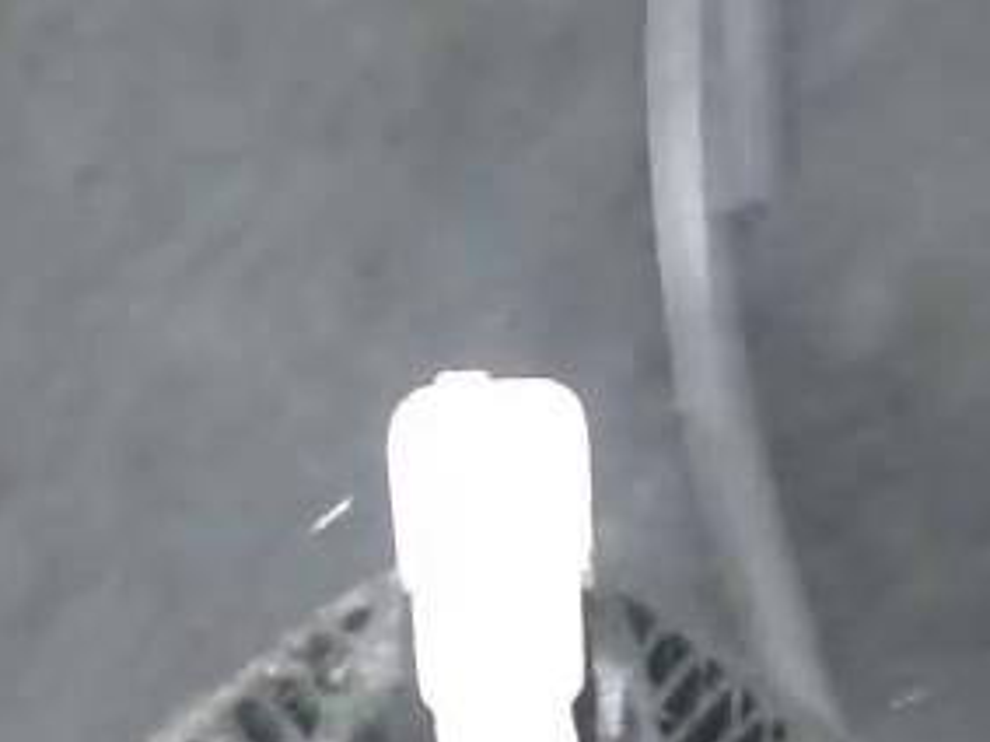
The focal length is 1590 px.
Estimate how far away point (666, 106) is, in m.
0.155
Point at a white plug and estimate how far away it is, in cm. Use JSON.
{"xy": [484, 554], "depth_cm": 12.0}
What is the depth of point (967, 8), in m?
0.153
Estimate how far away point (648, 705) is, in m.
0.113
